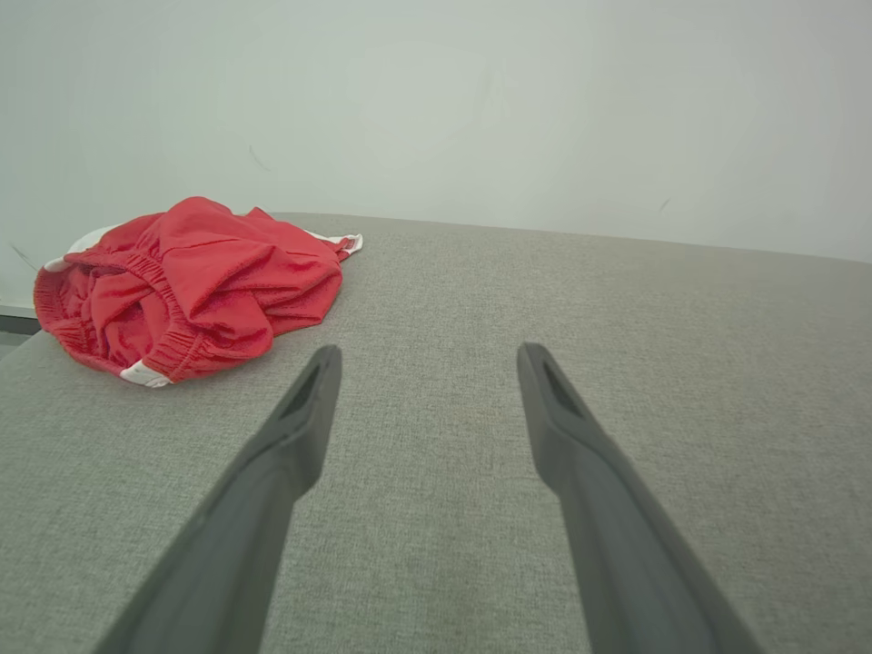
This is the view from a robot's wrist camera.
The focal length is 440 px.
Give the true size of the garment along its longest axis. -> ~8.6 in
